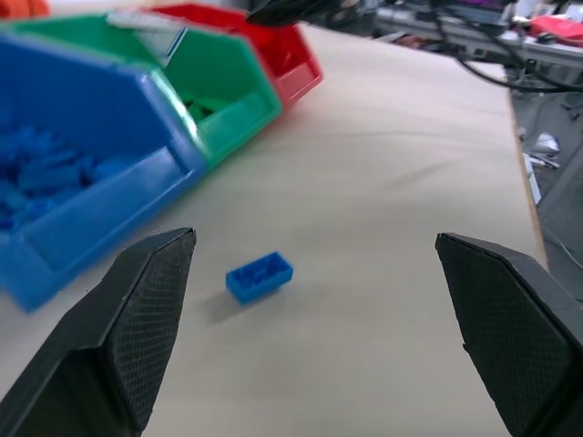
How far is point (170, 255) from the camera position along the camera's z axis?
8.2 cm

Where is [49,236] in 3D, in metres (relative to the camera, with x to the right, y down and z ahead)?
(-0.099, 0.007, 0.146)

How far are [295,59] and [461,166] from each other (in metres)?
0.20

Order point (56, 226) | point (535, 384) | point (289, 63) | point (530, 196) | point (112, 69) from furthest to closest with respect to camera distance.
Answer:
point (289, 63) > point (530, 196) > point (112, 69) > point (56, 226) > point (535, 384)

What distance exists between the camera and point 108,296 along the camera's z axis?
0.208 ft

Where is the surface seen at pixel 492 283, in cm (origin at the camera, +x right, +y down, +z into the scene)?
(4.2, 1.4, 7.5)

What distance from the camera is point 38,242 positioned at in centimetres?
14.2

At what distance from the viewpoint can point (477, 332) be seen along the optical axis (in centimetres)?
8.0

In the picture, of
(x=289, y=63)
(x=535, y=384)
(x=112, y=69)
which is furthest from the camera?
(x=289, y=63)

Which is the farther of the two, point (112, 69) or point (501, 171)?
point (501, 171)

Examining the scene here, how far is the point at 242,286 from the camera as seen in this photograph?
17.6cm

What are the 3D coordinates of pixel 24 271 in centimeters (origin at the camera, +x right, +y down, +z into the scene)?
(-10.3, 2.0, 13.6)

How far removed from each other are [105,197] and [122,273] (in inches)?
4.54

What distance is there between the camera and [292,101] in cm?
32.8

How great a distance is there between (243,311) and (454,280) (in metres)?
0.11

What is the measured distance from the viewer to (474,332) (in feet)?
0.27

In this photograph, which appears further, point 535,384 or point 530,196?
point 530,196

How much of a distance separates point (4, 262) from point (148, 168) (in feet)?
0.26

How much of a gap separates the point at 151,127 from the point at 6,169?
108 mm

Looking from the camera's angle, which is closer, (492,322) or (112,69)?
(492,322)

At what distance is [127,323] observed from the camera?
6.1 cm

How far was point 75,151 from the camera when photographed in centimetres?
24.9

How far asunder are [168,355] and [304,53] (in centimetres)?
36.5
